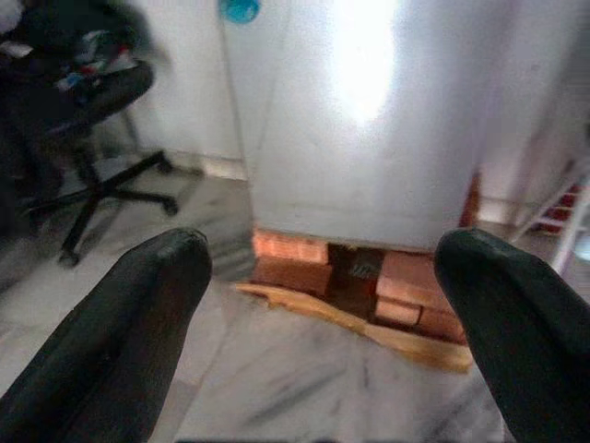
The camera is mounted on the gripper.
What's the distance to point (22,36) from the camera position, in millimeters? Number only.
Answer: 974
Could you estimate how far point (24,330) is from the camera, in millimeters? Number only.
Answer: 1001
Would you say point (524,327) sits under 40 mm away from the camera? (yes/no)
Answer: No.
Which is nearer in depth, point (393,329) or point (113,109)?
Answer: point (393,329)
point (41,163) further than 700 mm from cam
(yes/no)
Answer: Yes.
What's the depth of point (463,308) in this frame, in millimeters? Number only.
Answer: 90
